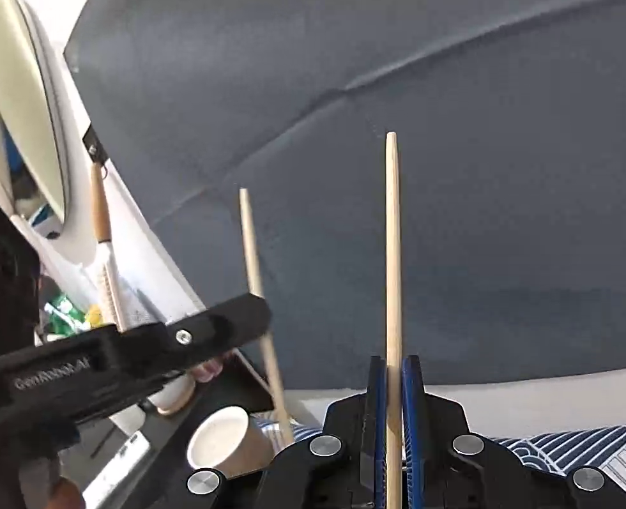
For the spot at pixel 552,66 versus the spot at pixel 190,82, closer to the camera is the spot at pixel 552,66.
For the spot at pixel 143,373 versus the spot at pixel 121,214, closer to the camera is the spot at pixel 143,373.
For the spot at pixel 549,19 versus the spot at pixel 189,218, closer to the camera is the spot at pixel 549,19.
